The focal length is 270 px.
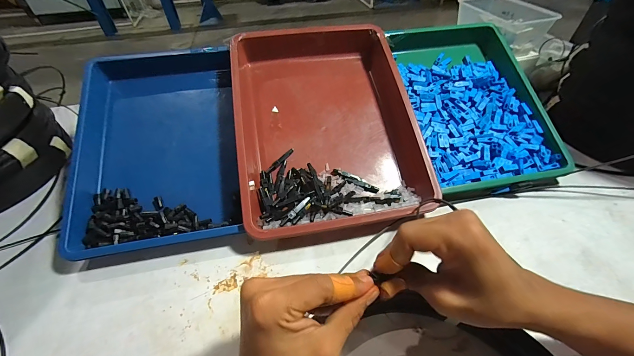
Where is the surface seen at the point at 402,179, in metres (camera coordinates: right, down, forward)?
(0.133, 0.002, 0.426)

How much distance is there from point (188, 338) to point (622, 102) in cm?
65.6

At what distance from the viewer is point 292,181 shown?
412 mm

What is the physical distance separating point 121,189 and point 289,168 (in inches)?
9.61

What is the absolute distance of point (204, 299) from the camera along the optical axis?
1.057 ft

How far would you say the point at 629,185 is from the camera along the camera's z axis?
420 millimetres

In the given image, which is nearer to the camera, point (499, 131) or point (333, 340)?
point (333, 340)

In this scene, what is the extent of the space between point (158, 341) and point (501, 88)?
0.624m

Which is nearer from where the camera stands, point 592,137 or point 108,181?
point 108,181

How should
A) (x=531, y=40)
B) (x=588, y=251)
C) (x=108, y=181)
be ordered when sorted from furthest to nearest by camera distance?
1. (x=531, y=40)
2. (x=108, y=181)
3. (x=588, y=251)

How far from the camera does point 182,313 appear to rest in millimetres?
312

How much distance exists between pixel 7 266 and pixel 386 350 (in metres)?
0.474

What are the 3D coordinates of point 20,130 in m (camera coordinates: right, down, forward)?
(-0.454, -0.072, 0.419)

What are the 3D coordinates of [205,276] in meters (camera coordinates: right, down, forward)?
(-0.139, 0.123, 0.341)

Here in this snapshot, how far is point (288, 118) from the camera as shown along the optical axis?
0.460 metres

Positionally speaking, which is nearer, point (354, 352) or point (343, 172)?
point (354, 352)

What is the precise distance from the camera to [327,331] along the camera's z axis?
0.200 meters

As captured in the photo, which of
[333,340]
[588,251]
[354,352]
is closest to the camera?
[333,340]

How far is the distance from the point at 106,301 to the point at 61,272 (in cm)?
8.4

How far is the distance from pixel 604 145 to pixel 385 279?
0.516 m

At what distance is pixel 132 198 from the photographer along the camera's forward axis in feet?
1.286

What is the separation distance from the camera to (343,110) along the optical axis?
472 millimetres

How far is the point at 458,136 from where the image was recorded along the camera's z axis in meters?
0.449
